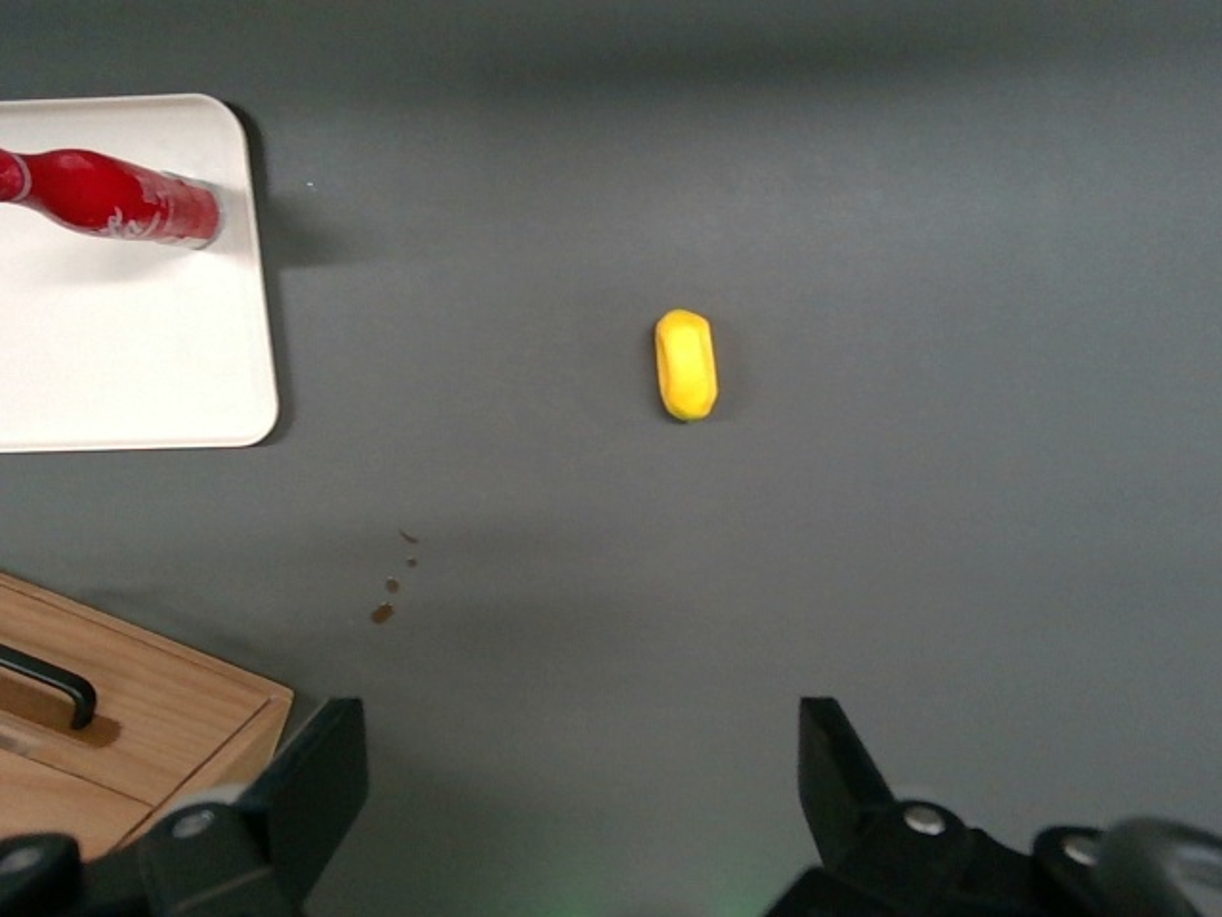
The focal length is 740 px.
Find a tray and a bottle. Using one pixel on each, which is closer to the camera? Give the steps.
Tray: pixel (134, 342), depth ≈ 58.8 cm
Bottle: pixel (100, 195), depth ≈ 44.6 cm
Compare the depths: 44.6 < 58.8
Closer: bottle
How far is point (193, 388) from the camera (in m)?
0.594
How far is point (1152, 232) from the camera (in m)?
0.549
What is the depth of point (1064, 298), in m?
0.560
